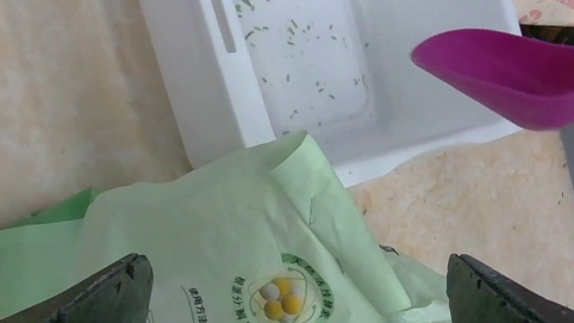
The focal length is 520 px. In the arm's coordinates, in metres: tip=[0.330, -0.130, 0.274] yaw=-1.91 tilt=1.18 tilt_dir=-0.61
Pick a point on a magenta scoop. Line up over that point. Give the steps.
Magenta scoop: at (543, 82)
Going straight down, the gripper lands at: (180, 286)
Error right in the image ≈ 0.201 m
Error up in the image ≈ 0.126 m
Image right, in the arm's axes = (cos(yaw), sin(yaw)) = (cos(-1.91), sin(-1.91)) = (-0.333, -0.943)
Image up, in the arm's axes = (-sin(yaw), cos(yaw)) = (0.943, -0.333)
Move = error right * image right + error up * image up = 0.201 * (-0.333, -0.943) + 0.126 * (0.943, -0.333) = (0.052, -0.232) m
New position = tip + move = (0.330, -0.130) + (0.052, -0.232) = (0.382, -0.362) m
Length of the move = sqrt(0.052^2 + (-0.232)^2) = 0.238 m
Lined up to begin with (within 0.02 m)? 0.238 >= 0.02, so no
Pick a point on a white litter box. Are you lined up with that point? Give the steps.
White litter box: at (284, 57)
Going straight down, the gripper lands at: (180, 286)
Error right in the image ≈ 0.148 m
Error up in the image ≈ 0.227 m
Image right, in the arm's axes = (cos(yaw), sin(yaw)) = (cos(-1.91), sin(-1.91)) = (-0.333, -0.943)
Image up, in the arm's axes = (-sin(yaw), cos(yaw)) = (0.943, -0.333)
Move = error right * image right + error up * image up = 0.148 * (-0.333, -0.943) + 0.227 * (0.943, -0.333) = (0.165, -0.215) m
New position = tip + move = (0.330, -0.130) + (0.165, -0.215) = (0.495, -0.345) m
Length of the move = sqrt(0.165^2 + (-0.215)^2) = 0.271 m
Lined up (within 0.02 m)? 0.271 >= 0.02, so no
